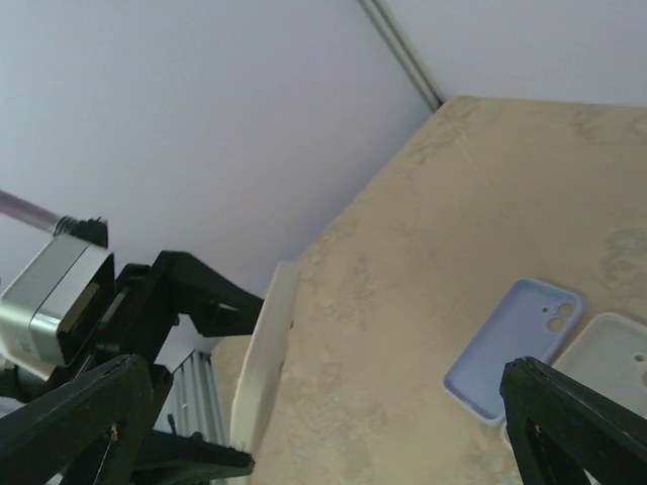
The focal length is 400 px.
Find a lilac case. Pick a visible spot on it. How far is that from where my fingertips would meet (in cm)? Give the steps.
Where the fingertips would meet: at (326, 378), depth: about 9.6 cm
Lilac case: at (516, 330), depth: about 40.1 cm
Forward = object depth - fingertip depth = 40.1 - 9.6 = 30.5 cm
Right of the fingertips: about 19.6 cm
Down from the fingertips: about 5.9 cm
Straight-line distance = sqrt(forward^2 + right^2 + down^2) = sqrt(30.5^2 + 19.6^2 + 5.9^2) = 36.7 cm
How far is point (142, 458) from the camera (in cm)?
17.0
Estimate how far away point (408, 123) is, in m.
0.82
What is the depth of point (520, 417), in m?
0.09
